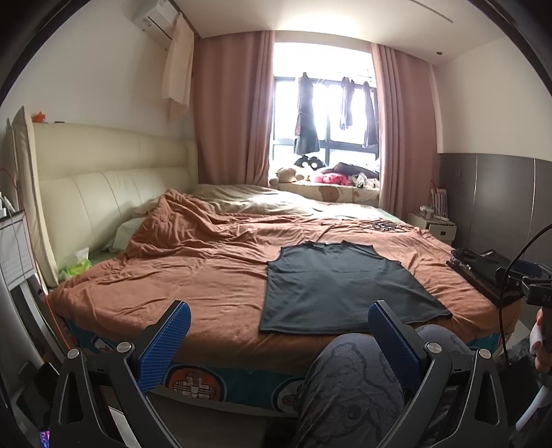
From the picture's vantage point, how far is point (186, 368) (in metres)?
0.386

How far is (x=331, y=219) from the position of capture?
1.276 metres

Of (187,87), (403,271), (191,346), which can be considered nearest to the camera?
(191,346)

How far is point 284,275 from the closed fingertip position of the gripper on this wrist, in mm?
516

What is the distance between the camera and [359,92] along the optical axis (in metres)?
1.890

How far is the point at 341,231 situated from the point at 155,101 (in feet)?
5.065

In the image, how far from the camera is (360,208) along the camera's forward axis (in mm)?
1685

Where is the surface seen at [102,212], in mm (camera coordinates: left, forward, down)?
(789, 715, -111)

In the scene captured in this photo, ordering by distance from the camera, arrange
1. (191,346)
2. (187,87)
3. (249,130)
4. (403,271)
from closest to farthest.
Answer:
(191,346) < (403,271) < (187,87) < (249,130)

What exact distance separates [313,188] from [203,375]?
1.708m

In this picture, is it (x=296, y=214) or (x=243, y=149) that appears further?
(x=243, y=149)

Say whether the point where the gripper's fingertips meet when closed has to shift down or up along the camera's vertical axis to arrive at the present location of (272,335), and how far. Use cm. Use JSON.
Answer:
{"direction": "down", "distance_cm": 15.9}

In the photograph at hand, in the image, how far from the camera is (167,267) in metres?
0.667

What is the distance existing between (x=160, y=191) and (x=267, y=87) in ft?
3.599

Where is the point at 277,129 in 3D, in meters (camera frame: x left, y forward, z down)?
(0.003, 2.068, -1.156)

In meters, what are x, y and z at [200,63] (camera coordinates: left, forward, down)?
(0.616, 1.191, -1.392)

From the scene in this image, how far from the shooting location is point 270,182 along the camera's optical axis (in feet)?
6.159

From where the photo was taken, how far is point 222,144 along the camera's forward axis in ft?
5.373

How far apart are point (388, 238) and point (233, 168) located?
53.72 inches

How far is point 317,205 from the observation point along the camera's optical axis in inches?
65.02

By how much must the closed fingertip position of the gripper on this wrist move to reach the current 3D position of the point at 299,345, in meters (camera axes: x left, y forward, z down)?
(-0.042, 0.238, 0.172)

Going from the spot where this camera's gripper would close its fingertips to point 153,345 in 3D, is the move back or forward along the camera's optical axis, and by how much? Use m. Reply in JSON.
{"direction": "back", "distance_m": 0.062}

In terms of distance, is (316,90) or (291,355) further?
(316,90)

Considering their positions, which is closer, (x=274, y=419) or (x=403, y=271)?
(x=274, y=419)

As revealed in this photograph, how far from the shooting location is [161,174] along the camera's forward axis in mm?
1287

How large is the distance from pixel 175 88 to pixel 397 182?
6.574 feet

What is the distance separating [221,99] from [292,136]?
2.967ft
